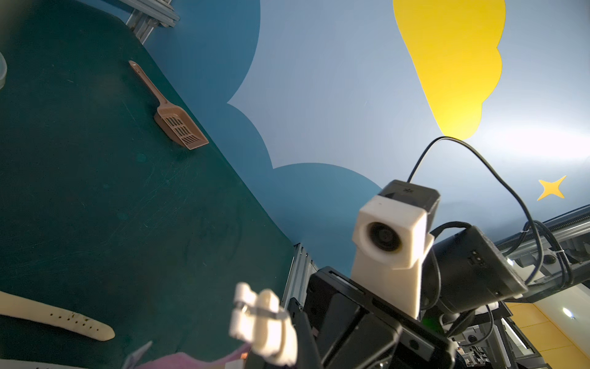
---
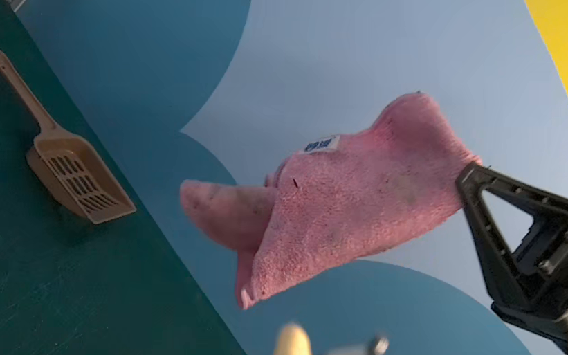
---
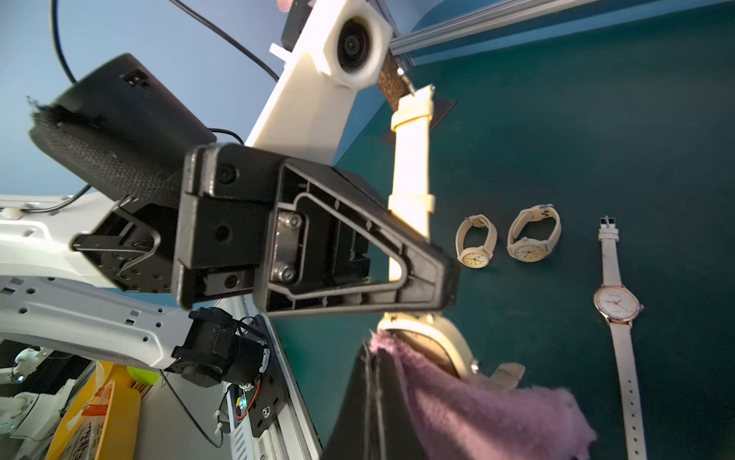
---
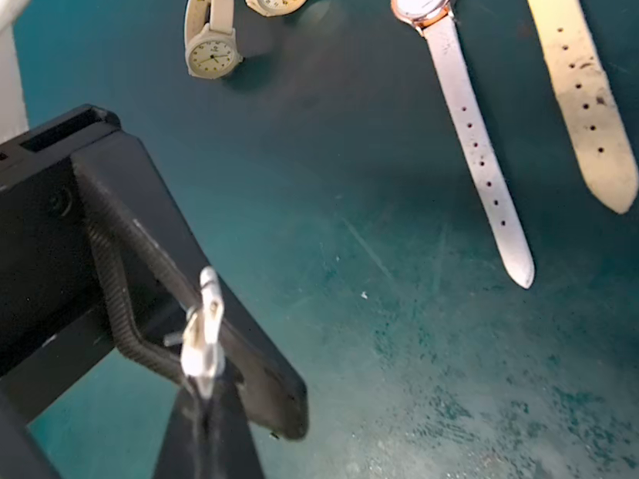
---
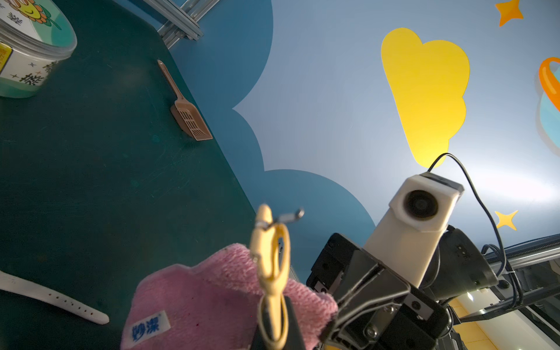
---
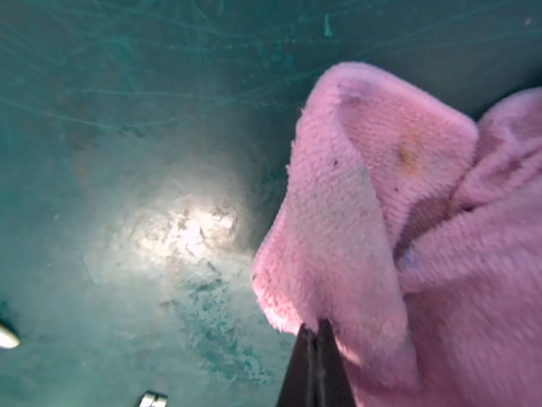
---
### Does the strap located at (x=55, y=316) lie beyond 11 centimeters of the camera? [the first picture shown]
Yes.

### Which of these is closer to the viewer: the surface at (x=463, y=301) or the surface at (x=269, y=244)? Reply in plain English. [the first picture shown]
Between the surface at (x=463, y=301) and the surface at (x=269, y=244), the one closer to the camera is the surface at (x=463, y=301).

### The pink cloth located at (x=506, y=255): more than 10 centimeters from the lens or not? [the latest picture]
No.

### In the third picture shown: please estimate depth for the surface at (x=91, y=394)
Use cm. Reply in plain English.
The distance from the camera to the surface at (x=91, y=394) is 62.9 centimeters.

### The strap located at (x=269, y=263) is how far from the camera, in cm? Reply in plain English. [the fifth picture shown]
The camera is separated from the strap located at (x=269, y=263) by 7.8 centimeters.

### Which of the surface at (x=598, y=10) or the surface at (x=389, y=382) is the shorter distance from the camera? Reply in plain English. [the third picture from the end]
Comparing the surface at (x=598, y=10) and the surface at (x=389, y=382), the smaller distance from the camera belongs to the surface at (x=598, y=10).

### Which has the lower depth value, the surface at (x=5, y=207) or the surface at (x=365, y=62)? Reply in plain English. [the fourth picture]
Of the two, the surface at (x=5, y=207) and the surface at (x=365, y=62), the one nearest the camera is the surface at (x=5, y=207).

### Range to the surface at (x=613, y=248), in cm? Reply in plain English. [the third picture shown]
The depth of the surface at (x=613, y=248) is 26.0 centimeters.

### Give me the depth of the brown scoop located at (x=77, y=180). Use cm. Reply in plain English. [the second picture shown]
Looking through the camera, the brown scoop located at (x=77, y=180) is about 51.6 centimeters away.

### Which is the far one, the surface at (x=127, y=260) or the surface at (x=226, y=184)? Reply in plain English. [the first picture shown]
Between the surface at (x=127, y=260) and the surface at (x=226, y=184), the object deeper in the scene is the surface at (x=226, y=184).

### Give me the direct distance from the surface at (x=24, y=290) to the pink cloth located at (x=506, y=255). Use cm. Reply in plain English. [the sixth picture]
As the crow flies, the surface at (x=24, y=290) to the pink cloth located at (x=506, y=255) is 17.9 centimeters.

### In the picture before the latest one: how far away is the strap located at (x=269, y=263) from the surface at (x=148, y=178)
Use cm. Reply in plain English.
The actual distance between the surface at (x=148, y=178) and the strap located at (x=269, y=263) is close to 33.7 centimeters.

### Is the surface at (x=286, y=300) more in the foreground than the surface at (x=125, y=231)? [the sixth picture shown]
Yes.

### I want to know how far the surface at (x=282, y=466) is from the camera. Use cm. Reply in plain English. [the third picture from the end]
From where the picture was taken, the surface at (x=282, y=466) is about 26.1 centimeters away.

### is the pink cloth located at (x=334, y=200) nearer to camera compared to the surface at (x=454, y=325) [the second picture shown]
Yes.

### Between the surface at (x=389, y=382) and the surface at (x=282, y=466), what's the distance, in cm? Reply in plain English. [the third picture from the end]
The distance of the surface at (x=389, y=382) from the surface at (x=282, y=466) is about 6.7 centimeters.

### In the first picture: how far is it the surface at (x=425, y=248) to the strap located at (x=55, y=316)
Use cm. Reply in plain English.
The distance separating the surface at (x=425, y=248) and the strap located at (x=55, y=316) is roughly 32.7 centimeters.

